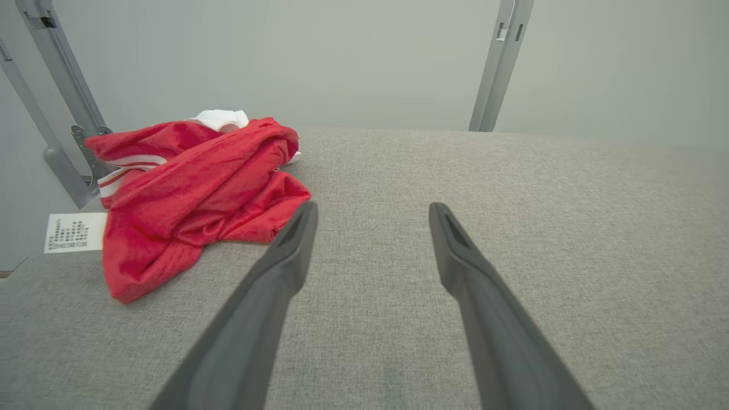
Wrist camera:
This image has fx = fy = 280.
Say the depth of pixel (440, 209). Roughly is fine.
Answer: approximately 97 millimetres
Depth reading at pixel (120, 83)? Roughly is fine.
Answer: approximately 659 millimetres
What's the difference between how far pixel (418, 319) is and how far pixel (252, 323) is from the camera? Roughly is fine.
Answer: approximately 118 millimetres
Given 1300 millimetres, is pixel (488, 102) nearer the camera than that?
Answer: yes
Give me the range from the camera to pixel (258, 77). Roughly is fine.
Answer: approximately 662 millimetres
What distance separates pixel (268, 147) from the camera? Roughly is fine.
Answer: approximately 232 millimetres
